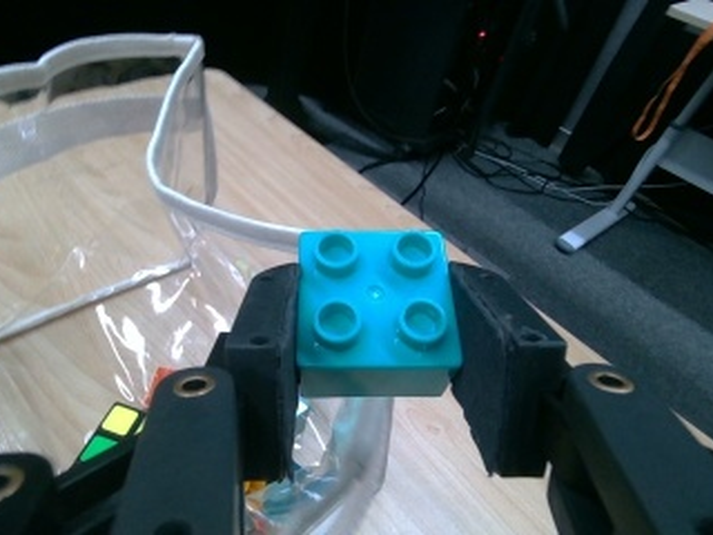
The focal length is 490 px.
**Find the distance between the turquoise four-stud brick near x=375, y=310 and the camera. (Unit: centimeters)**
9.6 cm

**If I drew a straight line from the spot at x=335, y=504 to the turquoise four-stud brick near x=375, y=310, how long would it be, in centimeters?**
24.9 cm

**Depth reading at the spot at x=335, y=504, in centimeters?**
30.1 cm

